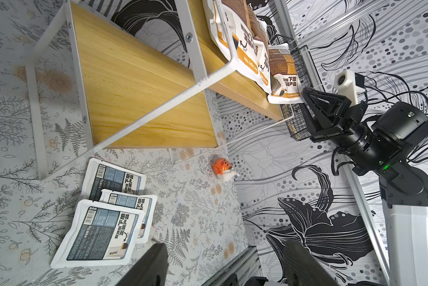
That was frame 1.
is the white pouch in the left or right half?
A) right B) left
B
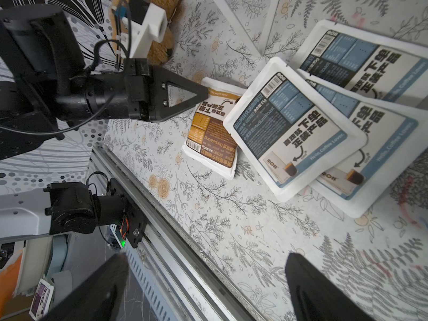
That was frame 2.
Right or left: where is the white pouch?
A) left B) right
B
